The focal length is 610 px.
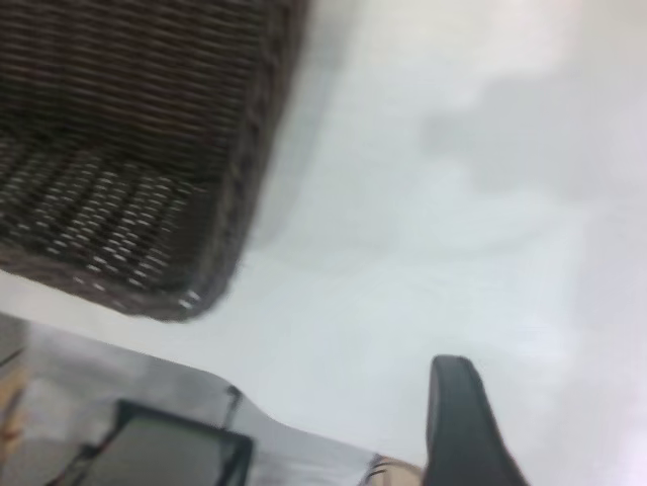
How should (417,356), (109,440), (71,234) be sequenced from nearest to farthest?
(71,234), (417,356), (109,440)

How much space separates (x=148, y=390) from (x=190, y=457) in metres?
0.112

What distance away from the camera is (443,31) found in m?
0.304

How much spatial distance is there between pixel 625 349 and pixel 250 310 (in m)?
0.220

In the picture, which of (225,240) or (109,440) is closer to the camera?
(225,240)

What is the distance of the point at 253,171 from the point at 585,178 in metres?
0.177

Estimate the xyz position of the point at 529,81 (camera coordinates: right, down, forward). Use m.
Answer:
(0.104, -0.082, 0.304)

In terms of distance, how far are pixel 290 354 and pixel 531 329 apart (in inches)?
5.82

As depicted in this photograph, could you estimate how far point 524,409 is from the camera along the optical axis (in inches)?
14.81

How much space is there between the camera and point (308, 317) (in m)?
0.384

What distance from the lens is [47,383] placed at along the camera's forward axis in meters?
0.838

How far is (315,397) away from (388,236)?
0.409 ft

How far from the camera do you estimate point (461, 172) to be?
32.9 centimetres

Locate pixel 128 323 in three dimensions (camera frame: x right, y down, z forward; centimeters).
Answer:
(-12.7, 5.0, 41.4)

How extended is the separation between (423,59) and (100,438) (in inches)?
28.71

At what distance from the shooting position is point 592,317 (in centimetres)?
34.6

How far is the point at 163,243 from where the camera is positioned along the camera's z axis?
30.6cm

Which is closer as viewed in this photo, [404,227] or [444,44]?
[444,44]

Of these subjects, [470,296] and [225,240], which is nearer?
[225,240]

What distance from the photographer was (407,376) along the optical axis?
1.261ft

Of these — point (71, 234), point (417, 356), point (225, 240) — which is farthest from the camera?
point (417, 356)

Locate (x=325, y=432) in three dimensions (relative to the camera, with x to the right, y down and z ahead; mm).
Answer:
(5, 124, 414)

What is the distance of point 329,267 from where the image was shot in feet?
1.207
